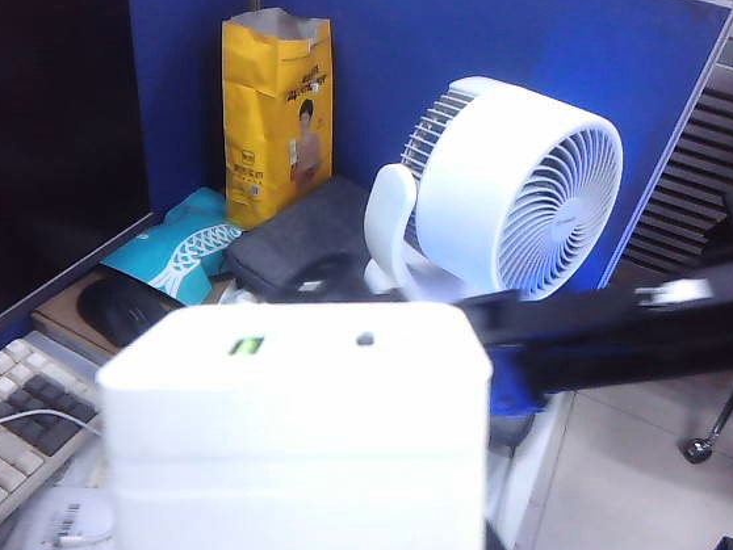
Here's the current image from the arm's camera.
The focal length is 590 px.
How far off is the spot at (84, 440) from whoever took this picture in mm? I'd estimate 608 millimeters.
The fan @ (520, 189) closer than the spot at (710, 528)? Yes.
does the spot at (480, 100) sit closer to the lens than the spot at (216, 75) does Yes.
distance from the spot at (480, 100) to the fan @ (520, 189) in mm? Somewhere around 108 millimeters.
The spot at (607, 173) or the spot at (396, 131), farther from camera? The more distant is the spot at (396, 131).
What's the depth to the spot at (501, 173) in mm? Somewhere near 500 millimeters.
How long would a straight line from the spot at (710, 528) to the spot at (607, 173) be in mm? ~1386 millimeters
